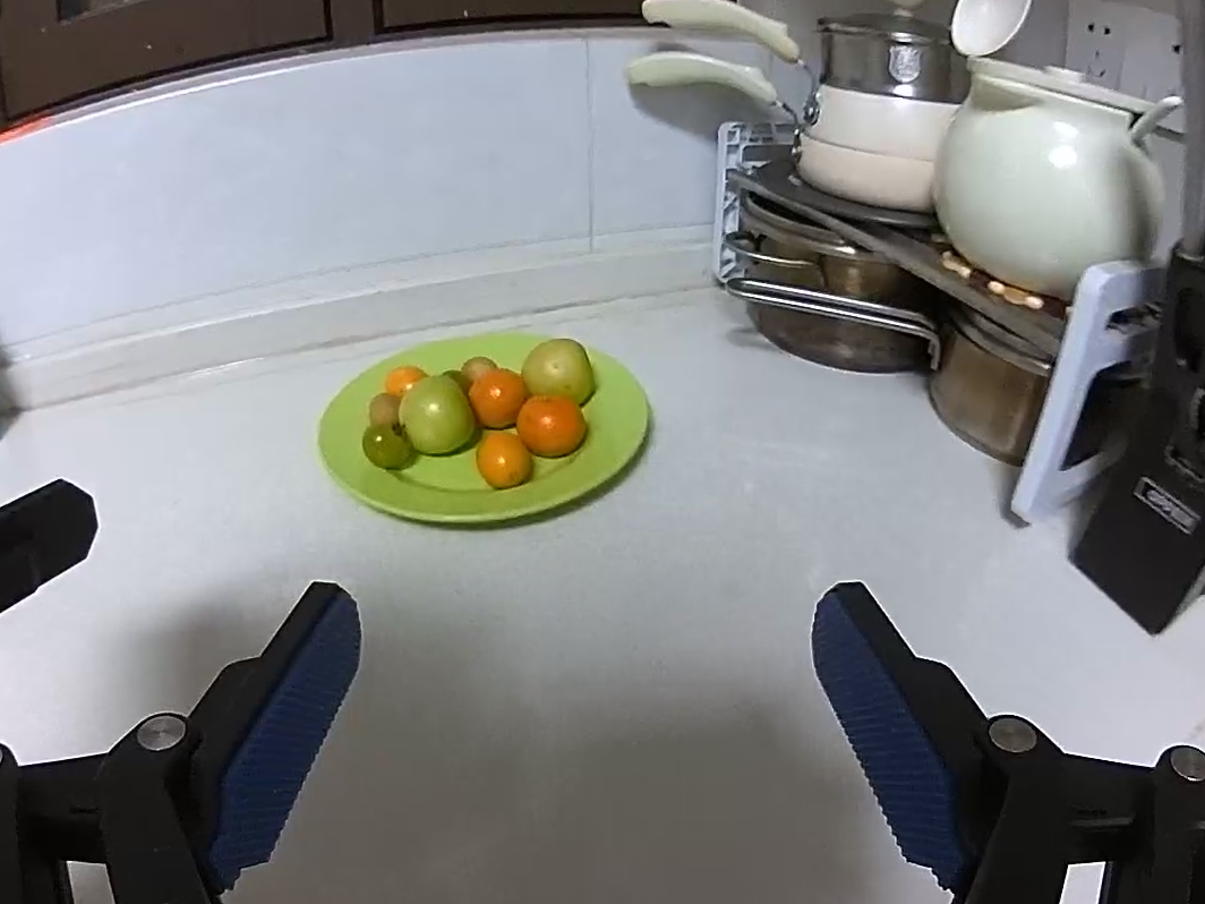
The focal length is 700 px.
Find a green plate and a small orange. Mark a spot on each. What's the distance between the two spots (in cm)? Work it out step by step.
Green plate: at (441, 487), depth: about 41.9 cm
Small orange: at (554, 426), depth: about 42.9 cm
Gap in the image plane: about 7.9 cm
Depth gap = 42.9 - 41.9 = 1.0 cm
Total distance = sqrt(gap in the image plane^2 + depth gap^2) = sqrt(7.9^2 + 1.0^2) = 8.0 cm
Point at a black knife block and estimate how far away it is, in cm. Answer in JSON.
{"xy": [1152, 528], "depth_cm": 28.4}
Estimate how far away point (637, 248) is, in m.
0.66
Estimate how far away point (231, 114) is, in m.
0.49
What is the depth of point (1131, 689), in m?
0.26
